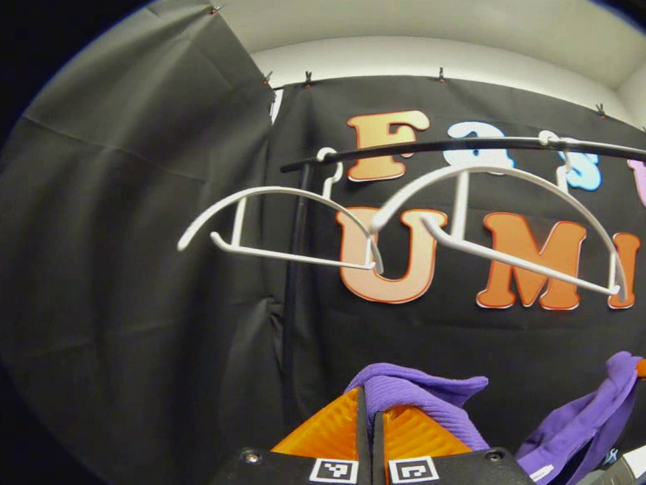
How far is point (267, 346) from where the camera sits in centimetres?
78.1

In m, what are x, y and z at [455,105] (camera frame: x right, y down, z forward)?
(0.440, -0.573, 0.744)

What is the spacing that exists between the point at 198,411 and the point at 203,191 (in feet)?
2.035

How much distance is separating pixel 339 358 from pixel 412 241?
1.584ft

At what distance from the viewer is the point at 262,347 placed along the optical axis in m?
0.768

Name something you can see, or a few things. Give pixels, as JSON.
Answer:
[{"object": "purple garment", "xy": [422, 396]}]

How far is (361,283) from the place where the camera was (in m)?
0.775

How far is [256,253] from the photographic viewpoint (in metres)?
0.286

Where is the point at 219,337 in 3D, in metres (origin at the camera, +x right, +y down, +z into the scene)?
(-0.289, 0.274, 0.631)

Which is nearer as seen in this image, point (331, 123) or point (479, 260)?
point (479, 260)

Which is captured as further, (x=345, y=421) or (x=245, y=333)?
(x=245, y=333)

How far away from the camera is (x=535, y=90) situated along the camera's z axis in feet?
2.235

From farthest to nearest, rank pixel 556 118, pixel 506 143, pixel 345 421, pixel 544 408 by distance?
pixel 556 118, pixel 544 408, pixel 506 143, pixel 345 421

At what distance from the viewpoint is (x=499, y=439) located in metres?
0.493

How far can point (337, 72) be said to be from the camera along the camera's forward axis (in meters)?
0.940

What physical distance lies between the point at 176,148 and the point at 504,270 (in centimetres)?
91.9

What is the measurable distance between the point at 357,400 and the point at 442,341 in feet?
2.234

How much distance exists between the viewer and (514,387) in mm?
536
